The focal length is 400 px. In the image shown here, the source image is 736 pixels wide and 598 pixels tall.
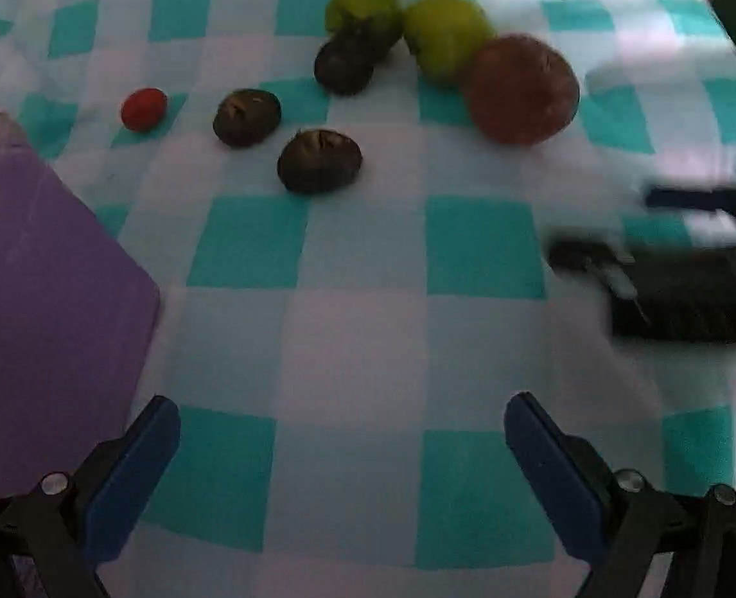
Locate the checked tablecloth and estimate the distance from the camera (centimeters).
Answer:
(359, 329), 16.5 centimeters

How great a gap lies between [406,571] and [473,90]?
226mm

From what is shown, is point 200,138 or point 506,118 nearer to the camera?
point 506,118

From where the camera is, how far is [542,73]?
162 mm

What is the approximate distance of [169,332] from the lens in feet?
0.55

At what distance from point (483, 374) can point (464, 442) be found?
0.03 meters

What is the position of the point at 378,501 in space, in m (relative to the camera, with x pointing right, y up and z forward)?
(0.005, -0.075, 0.134)

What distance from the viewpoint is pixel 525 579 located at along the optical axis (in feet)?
0.38

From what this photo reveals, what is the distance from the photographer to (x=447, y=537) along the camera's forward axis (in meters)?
0.13

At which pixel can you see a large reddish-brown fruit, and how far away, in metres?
(523, 89), 0.165 metres

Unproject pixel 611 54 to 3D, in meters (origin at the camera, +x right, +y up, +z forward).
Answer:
(0.191, 0.184, 0.218)

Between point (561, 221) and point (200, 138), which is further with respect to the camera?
point (200, 138)

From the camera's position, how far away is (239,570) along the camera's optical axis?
12.1 cm

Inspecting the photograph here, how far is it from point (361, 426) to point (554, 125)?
0.574 feet

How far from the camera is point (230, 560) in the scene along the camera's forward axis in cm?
12.3

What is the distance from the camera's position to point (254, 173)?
20.8cm

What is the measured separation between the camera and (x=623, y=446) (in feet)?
0.45

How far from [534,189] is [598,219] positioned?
4.0 cm

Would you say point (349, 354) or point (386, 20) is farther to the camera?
point (386, 20)
